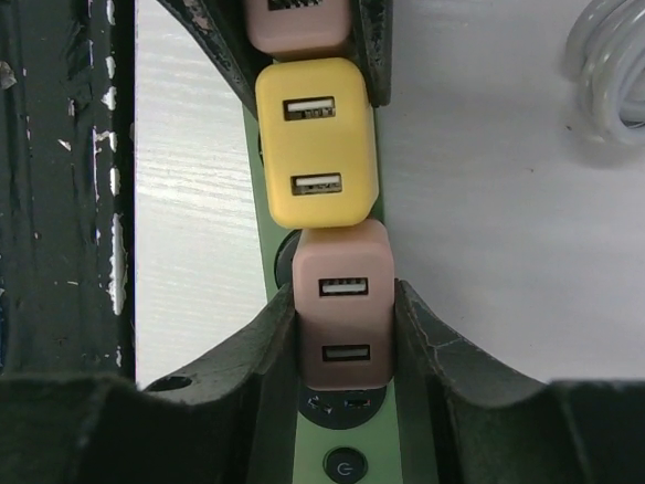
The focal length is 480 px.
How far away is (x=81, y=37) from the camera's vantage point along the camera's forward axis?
0.635ft

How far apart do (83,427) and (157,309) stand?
198mm

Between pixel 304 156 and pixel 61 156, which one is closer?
pixel 304 156

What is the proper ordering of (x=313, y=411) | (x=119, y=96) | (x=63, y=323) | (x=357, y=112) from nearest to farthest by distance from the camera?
(x=357, y=112), (x=313, y=411), (x=119, y=96), (x=63, y=323)

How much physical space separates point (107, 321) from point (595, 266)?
0.215 m

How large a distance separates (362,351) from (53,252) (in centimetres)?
16.4

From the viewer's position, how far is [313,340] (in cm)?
12.4

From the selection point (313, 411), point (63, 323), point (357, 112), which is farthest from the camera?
point (63, 323)

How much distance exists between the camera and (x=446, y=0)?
170 millimetres

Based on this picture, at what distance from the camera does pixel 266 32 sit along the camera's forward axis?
108 millimetres

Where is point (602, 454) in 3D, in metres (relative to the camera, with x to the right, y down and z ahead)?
(0.018, 0.014, 0.030)

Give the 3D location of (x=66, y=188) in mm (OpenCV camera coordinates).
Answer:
(-110, -23, 212)

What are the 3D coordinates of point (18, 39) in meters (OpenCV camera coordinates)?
(-0.122, -0.082, 0.197)

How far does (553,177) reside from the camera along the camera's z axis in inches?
7.08

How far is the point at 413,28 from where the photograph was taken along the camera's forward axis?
0.570 ft

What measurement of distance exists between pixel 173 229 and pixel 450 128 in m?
0.123

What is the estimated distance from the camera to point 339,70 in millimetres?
109

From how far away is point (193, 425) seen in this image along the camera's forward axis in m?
0.048

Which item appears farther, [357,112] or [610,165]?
[610,165]

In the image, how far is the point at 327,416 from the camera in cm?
17.6

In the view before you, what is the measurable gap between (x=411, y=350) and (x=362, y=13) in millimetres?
69
